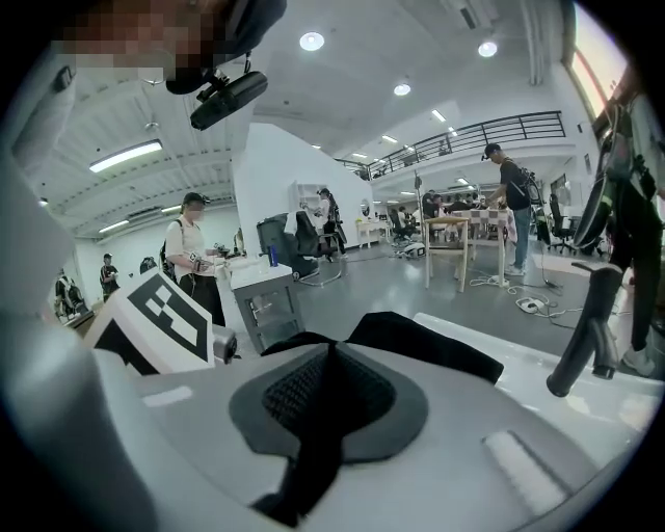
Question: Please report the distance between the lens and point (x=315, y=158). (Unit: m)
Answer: 3.571 metres

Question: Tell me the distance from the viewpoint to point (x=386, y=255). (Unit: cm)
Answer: 328.9 centimetres

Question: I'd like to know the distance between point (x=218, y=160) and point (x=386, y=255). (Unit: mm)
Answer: 3865 millimetres

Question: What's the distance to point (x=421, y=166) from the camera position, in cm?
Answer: 459.7 centimetres

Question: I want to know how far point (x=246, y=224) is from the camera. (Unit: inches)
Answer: 95.5 inches

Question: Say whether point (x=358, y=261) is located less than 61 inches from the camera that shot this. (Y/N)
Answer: N

